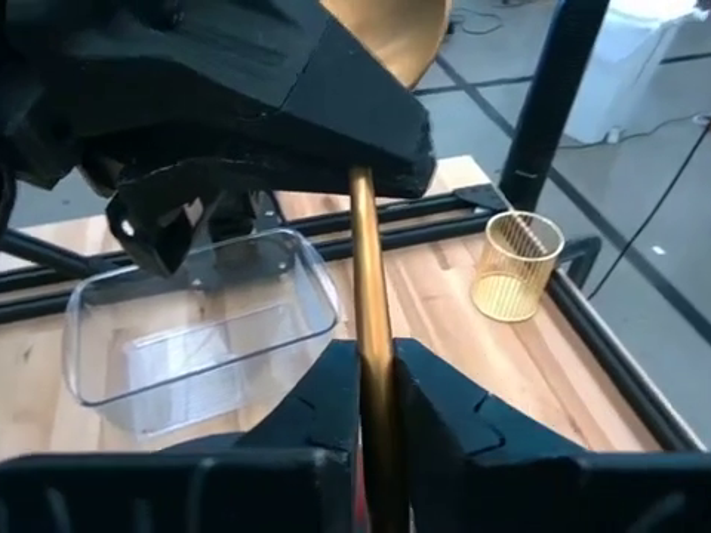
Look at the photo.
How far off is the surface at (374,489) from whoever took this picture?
Looks like 8.7 cm.
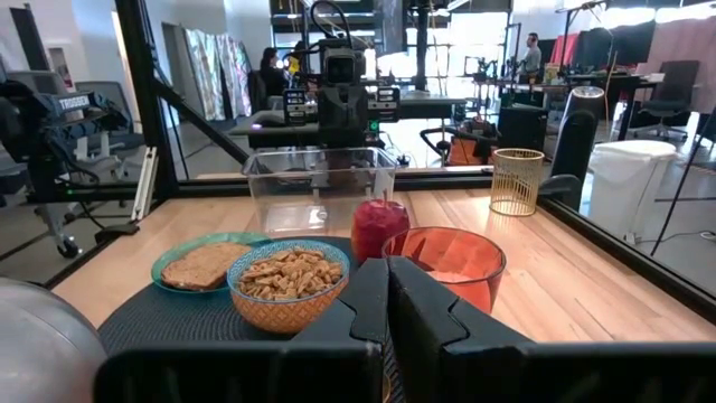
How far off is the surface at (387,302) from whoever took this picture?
Looks like 7.9 cm.
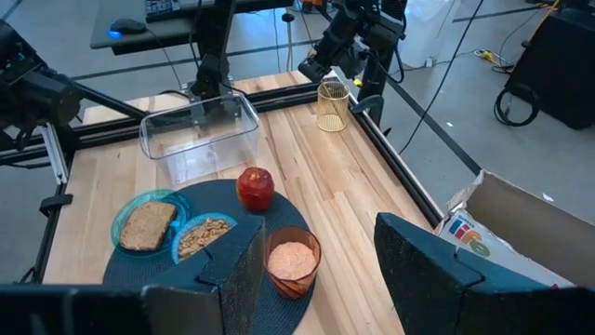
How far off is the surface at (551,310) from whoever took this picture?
Looks like 4.3 cm.
